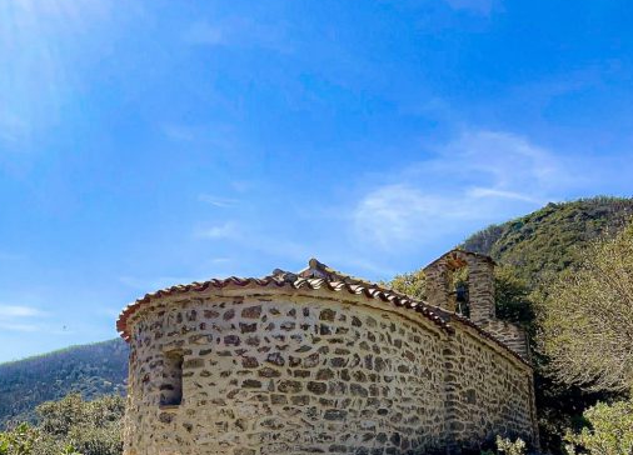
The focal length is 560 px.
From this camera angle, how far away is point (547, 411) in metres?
21.9

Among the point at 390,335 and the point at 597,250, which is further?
the point at 597,250

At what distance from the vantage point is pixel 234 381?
7.72 m

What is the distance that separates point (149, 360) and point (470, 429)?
6437 mm

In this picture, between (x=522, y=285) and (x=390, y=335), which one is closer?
(x=390, y=335)

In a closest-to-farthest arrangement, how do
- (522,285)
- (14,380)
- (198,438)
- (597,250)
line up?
(198,438)
(597,250)
(522,285)
(14,380)

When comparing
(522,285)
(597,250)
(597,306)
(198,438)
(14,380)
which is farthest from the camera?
(14,380)

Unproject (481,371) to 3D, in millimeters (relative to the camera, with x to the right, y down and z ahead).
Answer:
(3526, 3138, 12108)

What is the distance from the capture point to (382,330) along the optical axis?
8776mm

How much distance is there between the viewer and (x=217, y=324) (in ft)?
26.3

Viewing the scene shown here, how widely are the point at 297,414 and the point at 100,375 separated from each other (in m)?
51.7

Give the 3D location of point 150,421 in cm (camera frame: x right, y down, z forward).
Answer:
(-248, 291, 808)

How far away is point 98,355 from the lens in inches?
2280

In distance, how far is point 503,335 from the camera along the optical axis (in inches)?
639

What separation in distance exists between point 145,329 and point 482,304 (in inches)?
397

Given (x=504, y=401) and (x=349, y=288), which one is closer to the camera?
(x=349, y=288)

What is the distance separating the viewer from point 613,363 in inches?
528

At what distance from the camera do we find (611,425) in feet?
17.1

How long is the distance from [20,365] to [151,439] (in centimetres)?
5699

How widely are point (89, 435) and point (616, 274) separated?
49.1 ft

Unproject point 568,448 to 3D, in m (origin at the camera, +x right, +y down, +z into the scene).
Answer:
(2.44, 2.16, 5.47)

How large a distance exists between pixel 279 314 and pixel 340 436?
76.9 inches

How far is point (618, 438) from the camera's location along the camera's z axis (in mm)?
5028
